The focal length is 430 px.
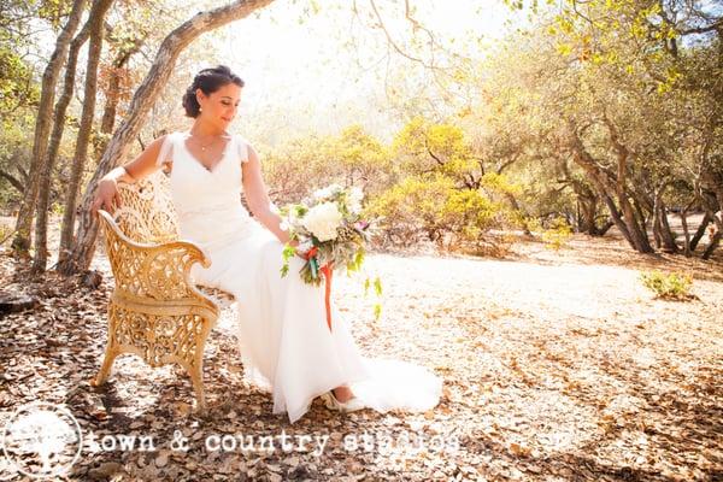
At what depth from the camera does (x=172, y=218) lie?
4.23m

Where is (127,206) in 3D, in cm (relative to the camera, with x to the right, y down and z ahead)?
(-198, -29, 362)

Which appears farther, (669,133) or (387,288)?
(669,133)

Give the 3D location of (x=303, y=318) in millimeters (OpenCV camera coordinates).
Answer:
(-410, 545, 3002)

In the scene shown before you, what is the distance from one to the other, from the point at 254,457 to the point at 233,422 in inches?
16.3

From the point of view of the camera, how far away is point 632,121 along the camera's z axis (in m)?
13.3

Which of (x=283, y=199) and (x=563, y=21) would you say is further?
(x=283, y=199)

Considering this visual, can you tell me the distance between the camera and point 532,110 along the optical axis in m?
14.5

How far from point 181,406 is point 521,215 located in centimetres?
1557

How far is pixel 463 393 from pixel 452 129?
1350 centimetres

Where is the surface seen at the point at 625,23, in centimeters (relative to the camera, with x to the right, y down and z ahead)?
(637, -524, 1031)

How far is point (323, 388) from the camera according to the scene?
9.87 ft

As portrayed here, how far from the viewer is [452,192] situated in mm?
13984

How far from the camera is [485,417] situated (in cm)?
333

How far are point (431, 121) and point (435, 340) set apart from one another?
1143cm

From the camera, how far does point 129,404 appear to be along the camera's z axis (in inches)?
117

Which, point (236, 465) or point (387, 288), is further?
point (387, 288)

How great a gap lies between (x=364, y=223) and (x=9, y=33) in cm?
981

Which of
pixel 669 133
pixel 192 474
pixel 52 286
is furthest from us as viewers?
pixel 669 133

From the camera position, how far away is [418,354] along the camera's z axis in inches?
181

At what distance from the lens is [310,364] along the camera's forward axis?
3.00 metres

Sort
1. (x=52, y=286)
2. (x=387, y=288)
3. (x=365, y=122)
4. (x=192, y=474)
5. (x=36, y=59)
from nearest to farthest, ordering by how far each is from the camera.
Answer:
(x=192, y=474) → (x=52, y=286) → (x=387, y=288) → (x=36, y=59) → (x=365, y=122)

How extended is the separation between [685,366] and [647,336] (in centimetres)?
99
